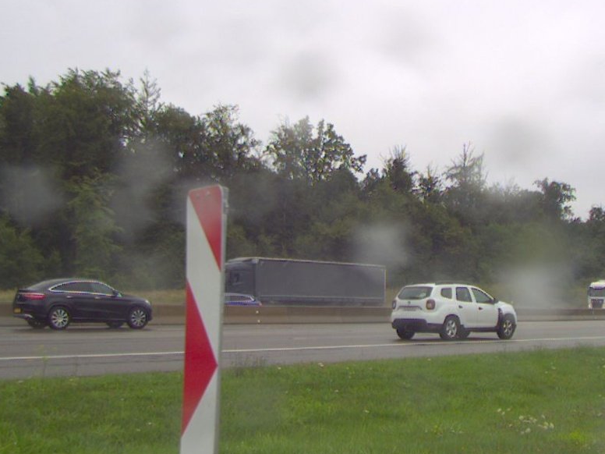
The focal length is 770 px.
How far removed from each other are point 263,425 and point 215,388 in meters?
1.24

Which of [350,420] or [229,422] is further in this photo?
[350,420]

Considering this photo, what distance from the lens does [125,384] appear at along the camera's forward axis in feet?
29.8

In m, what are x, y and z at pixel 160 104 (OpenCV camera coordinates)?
(-0.42, -0.34, 2.30)

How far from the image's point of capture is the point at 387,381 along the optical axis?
10716mm

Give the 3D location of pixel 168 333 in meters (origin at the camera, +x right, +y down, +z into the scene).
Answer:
(-0.41, 0.31, 2.31)

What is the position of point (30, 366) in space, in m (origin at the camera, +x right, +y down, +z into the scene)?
(-3.64, 1.80, 10.23)

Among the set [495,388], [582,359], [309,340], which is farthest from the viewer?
[309,340]

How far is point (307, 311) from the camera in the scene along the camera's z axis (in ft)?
122

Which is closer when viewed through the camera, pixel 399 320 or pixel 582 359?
pixel 582 359

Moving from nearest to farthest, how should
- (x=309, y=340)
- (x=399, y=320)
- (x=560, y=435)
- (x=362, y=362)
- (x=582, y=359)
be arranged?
1. (x=560, y=435)
2. (x=362, y=362)
3. (x=582, y=359)
4. (x=309, y=340)
5. (x=399, y=320)

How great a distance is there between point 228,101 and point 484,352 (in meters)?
12.6

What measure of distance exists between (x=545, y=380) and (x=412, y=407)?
374 centimetres

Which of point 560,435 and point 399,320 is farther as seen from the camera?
point 399,320

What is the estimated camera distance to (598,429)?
755cm

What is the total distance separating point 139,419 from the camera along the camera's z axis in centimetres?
793

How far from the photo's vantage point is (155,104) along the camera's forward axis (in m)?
2.30

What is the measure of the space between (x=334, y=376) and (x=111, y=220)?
2763 inches

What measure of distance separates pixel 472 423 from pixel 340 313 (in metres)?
30.3

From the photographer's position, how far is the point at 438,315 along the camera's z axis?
20.7 m

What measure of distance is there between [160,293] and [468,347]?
1297 centimetres

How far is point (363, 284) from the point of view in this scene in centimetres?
6160

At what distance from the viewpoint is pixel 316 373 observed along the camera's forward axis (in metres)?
10.6
